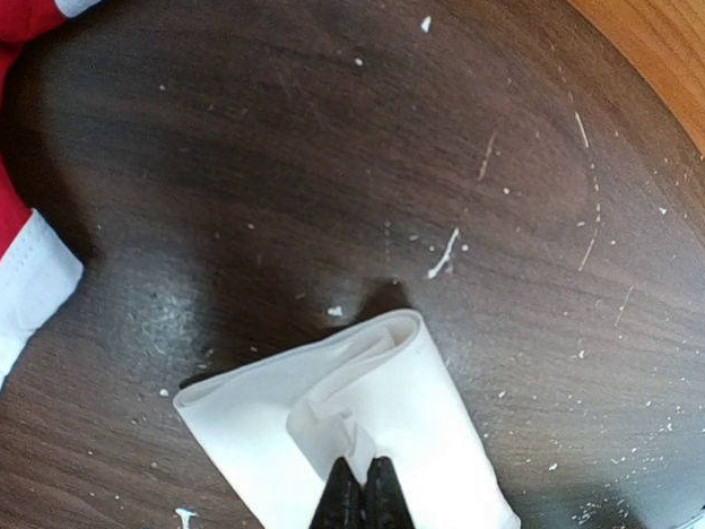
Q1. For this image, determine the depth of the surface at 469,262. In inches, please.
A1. 4.2 in

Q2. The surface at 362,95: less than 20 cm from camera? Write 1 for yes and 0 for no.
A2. 1

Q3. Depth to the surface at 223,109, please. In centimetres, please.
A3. 8.2 cm

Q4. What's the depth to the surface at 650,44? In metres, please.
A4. 0.082 m

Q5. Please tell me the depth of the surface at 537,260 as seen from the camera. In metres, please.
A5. 0.113 m

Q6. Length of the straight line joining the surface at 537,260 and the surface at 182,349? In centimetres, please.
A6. 11.1 cm

